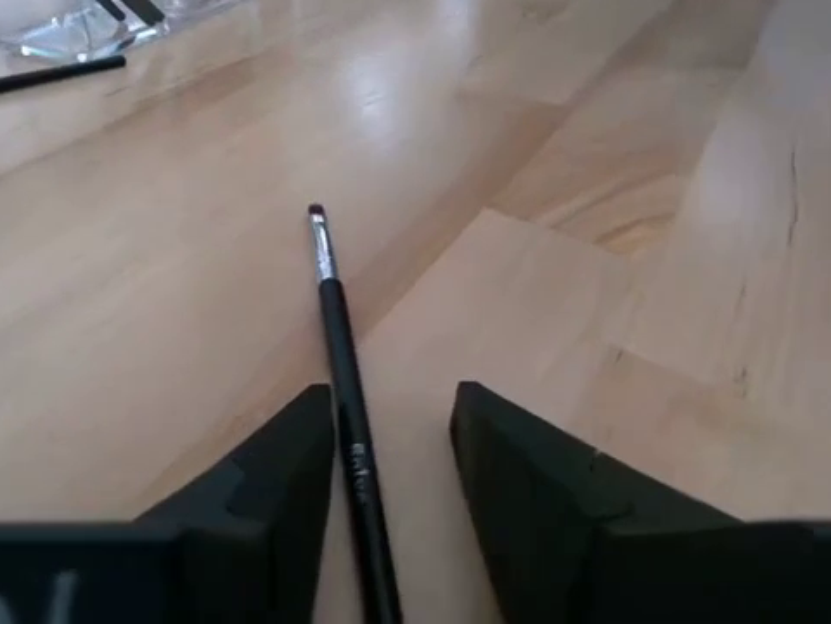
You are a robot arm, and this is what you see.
A scan reads the image's pixels row by row starting from the top. Which does it reach first, the thin dark-handled makeup brush at (341, 347) or the handle at (355, 467)?

The thin dark-handled makeup brush

Scanning this photo from bottom to top, which do you reach first, the handle at (355, 467) or the thin dark-handled makeup brush at (341, 347)?

The handle

